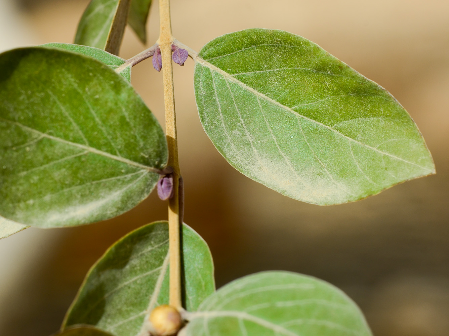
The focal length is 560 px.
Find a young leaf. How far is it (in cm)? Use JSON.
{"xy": [303, 118], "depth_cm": 11.2}
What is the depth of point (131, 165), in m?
0.103
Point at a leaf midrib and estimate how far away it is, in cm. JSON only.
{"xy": [287, 108], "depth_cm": 11.3}
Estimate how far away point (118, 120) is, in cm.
9.9
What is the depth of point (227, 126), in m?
0.114
